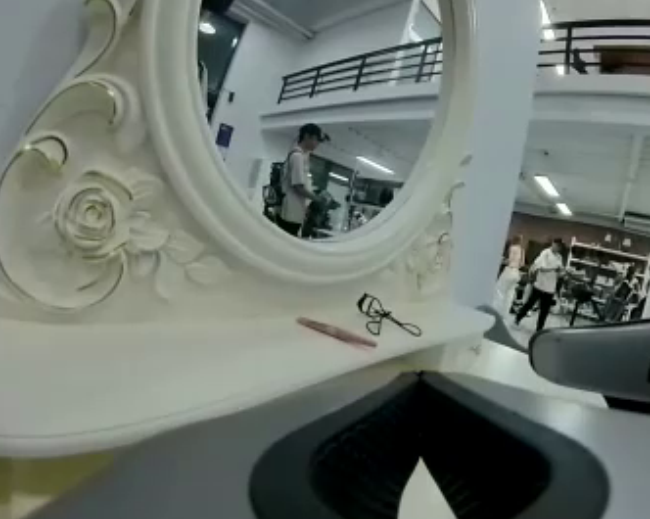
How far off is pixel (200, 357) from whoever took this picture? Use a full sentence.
The picture puts pixel (200, 357) at a depth of 10.1 inches.
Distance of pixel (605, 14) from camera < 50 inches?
no
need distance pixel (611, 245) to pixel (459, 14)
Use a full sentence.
In the real scene, pixel (611, 245) and pixel (459, 14) are separated by 212.0 inches, point to point.
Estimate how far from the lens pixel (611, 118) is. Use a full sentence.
From the look of it, pixel (611, 118) is 65.8 inches from the camera.
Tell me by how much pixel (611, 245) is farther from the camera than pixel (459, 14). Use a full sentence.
The range offset of pixel (611, 245) beyond pixel (459, 14) is 117.8 inches.
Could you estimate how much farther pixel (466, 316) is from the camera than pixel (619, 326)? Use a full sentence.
Relative to pixel (619, 326), pixel (466, 316) is further back by 17.6 inches.
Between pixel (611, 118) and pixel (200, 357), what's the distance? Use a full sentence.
distance from pixel (611, 118) to pixel (200, 357) is roughly 130.3 inches
